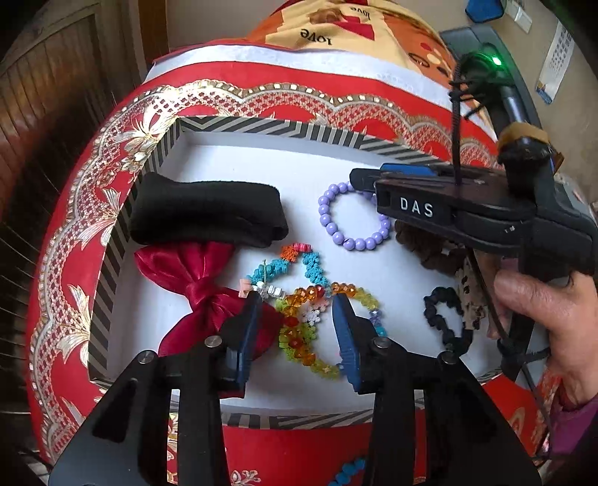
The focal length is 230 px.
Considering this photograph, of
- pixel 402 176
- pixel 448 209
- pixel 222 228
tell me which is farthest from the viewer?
pixel 222 228

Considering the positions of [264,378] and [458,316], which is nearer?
[264,378]

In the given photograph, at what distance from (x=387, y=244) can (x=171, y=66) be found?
0.361m

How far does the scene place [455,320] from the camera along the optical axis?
161 mm

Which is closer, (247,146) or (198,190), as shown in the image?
(198,190)

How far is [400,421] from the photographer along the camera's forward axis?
42 mm

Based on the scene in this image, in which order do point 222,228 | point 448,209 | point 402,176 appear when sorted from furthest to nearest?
point 222,228, point 402,176, point 448,209

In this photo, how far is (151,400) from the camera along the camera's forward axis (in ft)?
0.160

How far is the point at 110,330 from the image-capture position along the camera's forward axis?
4.04 inches

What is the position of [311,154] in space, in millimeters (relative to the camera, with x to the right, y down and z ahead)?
(15, -91, 218)

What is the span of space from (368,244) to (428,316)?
0.076 metres

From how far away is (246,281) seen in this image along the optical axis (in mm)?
140

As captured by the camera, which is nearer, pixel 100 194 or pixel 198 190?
pixel 198 190

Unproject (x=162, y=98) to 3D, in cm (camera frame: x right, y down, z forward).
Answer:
(-16.6, -18.1, 20.7)

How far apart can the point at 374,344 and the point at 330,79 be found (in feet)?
0.996

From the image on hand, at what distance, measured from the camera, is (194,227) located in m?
0.138

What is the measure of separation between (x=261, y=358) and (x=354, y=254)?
0.103 m

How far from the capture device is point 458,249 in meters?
0.173

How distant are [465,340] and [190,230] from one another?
0.756 feet

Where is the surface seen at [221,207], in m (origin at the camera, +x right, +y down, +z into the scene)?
(-0.046, -0.023, 0.136)

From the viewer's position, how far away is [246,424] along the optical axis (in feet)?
0.277

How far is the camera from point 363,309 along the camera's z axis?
0.515 ft

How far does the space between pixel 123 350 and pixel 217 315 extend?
7.7 cm
